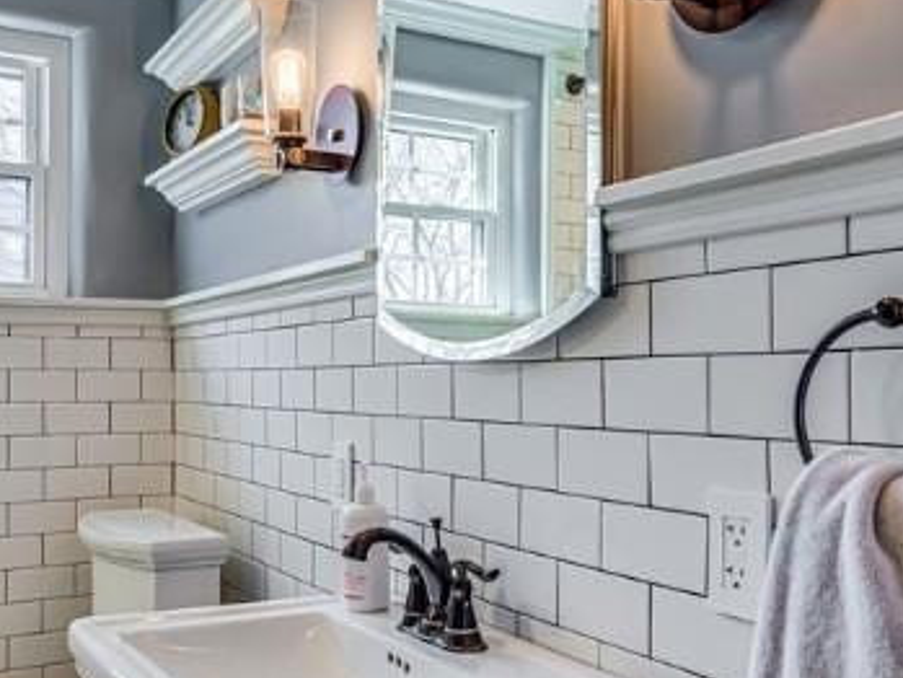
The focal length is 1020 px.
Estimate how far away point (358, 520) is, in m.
1.63
